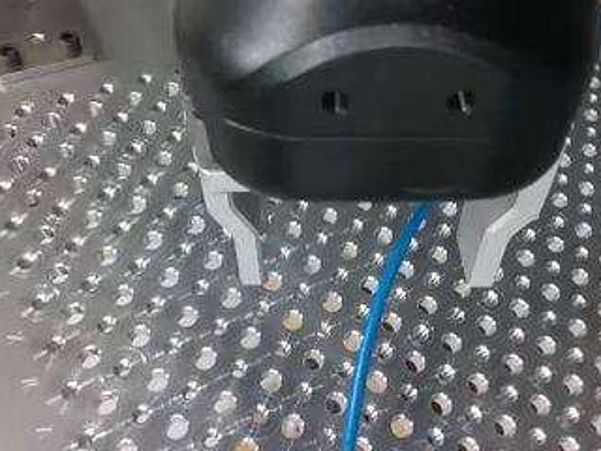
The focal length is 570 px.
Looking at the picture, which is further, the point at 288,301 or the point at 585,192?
the point at 585,192

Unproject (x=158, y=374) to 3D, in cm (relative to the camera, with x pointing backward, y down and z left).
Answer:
(-22.8, 5.9, 5.6)

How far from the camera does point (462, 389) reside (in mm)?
242

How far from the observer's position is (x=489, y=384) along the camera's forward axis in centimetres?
24.4

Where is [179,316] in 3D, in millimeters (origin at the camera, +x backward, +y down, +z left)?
(-241, 38, 51)

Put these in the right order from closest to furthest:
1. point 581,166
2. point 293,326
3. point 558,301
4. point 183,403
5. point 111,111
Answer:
point 183,403
point 293,326
point 558,301
point 111,111
point 581,166

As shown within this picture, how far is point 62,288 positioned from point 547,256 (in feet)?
0.742

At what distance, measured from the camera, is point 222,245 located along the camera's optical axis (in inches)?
10.29

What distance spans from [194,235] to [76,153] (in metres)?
0.071

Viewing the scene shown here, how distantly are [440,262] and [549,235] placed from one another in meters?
0.061

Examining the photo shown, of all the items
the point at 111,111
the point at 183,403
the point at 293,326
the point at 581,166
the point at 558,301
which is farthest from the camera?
the point at 581,166

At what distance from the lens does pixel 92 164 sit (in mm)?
276

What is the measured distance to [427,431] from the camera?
0.231 m

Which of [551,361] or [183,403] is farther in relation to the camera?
[551,361]

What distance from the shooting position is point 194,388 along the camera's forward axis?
0.747 feet

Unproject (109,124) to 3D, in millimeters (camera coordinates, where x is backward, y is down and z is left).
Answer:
(-287, -49, 93)

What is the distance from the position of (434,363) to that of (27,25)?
26.5cm

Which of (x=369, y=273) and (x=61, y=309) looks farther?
(x=369, y=273)

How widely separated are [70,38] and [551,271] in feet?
0.898

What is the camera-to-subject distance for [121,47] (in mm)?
314

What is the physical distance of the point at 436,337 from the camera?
25.2cm

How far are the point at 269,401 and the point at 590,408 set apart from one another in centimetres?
14.1

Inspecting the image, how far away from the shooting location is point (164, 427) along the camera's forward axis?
219 millimetres
